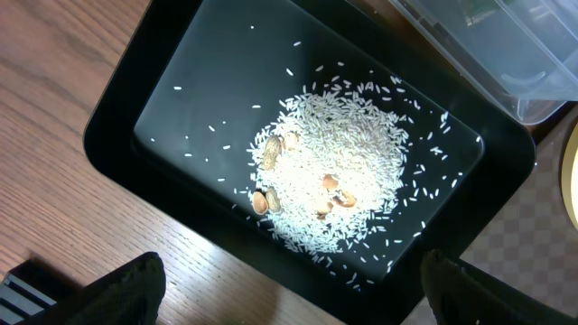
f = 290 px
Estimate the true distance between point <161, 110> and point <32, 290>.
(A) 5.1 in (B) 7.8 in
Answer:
B
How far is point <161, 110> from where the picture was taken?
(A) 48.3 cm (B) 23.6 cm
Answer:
B
